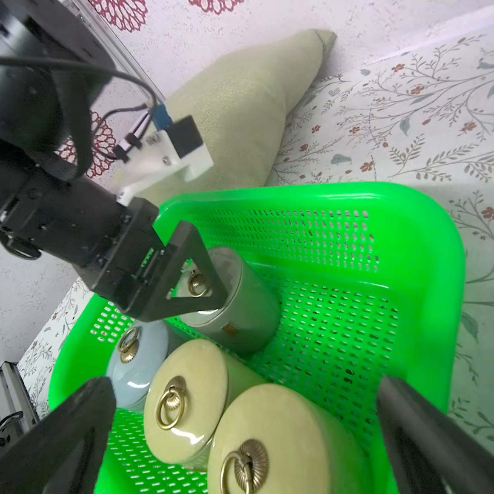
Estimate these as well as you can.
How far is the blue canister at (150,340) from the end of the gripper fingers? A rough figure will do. The blue canister at (150,340) lies roughly 20 centimeters from the fingertips.
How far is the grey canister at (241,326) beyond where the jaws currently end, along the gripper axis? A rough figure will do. Only counting the approach direction, the grey canister at (241,326) is forward of the fingertip plane by 14 centimeters.
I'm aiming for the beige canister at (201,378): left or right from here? The lateral correction needed for the beige canister at (201,378) is to the left.
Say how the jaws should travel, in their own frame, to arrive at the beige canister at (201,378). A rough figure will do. The fingertips will meet the beige canister at (201,378) after a gripper-frame move of 3 centimeters left, 9 centimeters down and 8 centimeters forward.
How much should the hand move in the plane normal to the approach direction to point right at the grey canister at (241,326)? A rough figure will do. In the end effector's frame, pointing the fingers straight at the grey canister at (241,326) calls for a shift of 1 centimeter left and 10 centimeters down.
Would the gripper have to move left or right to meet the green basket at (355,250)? For alignment with the green basket at (355,250), the direction of travel is right.
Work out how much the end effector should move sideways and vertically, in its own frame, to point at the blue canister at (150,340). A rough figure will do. To center the blue canister at (150,340) on the tool axis, the gripper moves 9 centimeters left and 12 centimeters down.
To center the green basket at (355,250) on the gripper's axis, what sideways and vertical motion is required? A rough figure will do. The in-plane displacement from the gripper axis to the green basket at (355,250) amounts to 10 centimeters right and 4 centimeters down.
